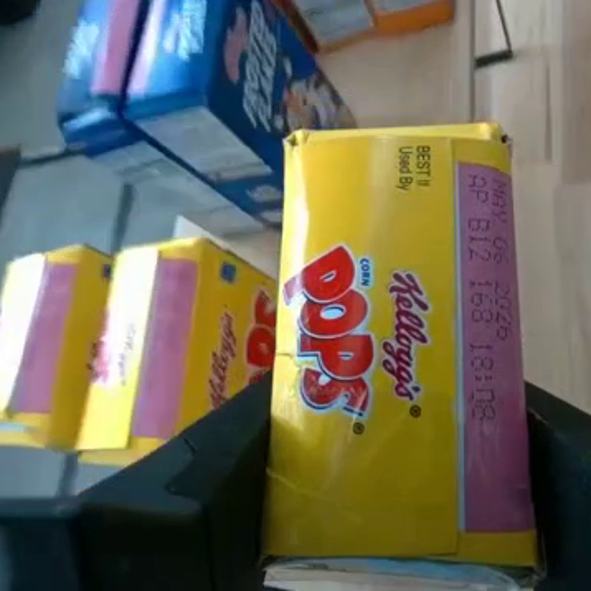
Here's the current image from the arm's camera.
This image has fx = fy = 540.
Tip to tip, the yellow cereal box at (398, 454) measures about 66 mm.
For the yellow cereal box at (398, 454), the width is 38 mm.
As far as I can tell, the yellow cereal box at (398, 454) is 76 mm from the camera.
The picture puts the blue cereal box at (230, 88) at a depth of 210 mm.
